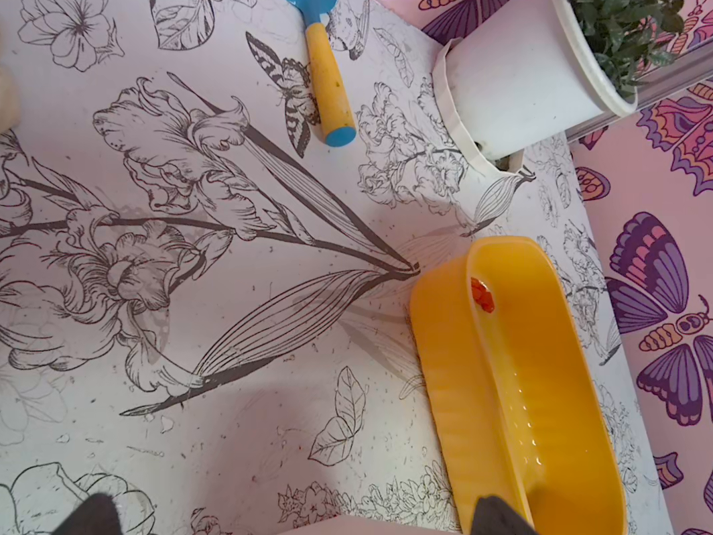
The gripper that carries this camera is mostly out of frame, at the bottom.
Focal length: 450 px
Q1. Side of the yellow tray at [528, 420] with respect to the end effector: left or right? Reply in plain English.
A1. Relative to the end effector, the yellow tray at [528, 420] falls on the right.

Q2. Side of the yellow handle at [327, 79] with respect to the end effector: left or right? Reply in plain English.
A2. Relative to the end effector, the yellow handle at [327, 79] falls on the right.

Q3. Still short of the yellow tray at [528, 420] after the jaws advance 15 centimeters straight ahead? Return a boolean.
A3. True

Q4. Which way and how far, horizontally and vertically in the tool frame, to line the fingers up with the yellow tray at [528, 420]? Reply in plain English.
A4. The sideways and vertical offset from the gripper's axis to the yellow tray at [528, 420] is 222 millimeters right and 232 millimeters down.

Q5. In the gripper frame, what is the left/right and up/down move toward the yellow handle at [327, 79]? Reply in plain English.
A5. The in-plane displacement from the gripper axis to the yellow handle at [327, 79] amounts to 23 millimeters right and 50 millimeters up.

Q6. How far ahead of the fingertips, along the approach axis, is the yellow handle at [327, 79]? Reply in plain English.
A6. Counting only the direction the gripper points, the yellow handle at [327, 79] is ahead of the jaw tips by 323 millimeters.

